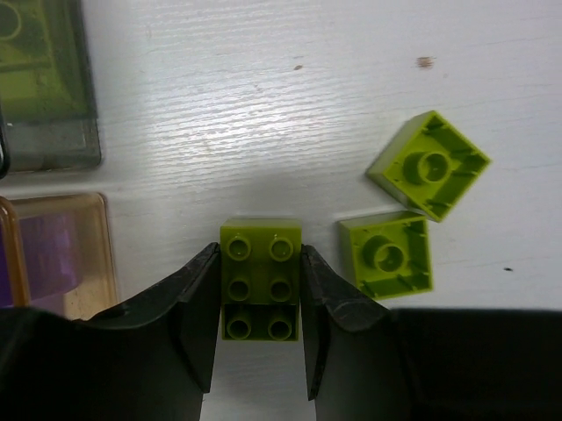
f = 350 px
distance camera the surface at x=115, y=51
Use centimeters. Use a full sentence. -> Seen from the camera, the surface at x=115, y=51 lies at a depth of 14.5 cm.
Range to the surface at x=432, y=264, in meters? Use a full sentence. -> The camera is separated from the surface at x=432, y=264 by 0.162 m.
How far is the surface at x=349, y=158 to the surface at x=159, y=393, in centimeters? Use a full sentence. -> Taking depth into account, the surface at x=349, y=158 and the surface at x=159, y=393 are 11.9 cm apart.
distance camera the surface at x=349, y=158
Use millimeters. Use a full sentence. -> Along the camera's viewing axis, the surface at x=349, y=158 is 154 mm out.
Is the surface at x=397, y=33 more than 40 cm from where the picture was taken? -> No.
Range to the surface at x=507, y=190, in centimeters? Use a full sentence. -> From the viewpoint of this photo, the surface at x=507, y=190 is 15.8 cm away.
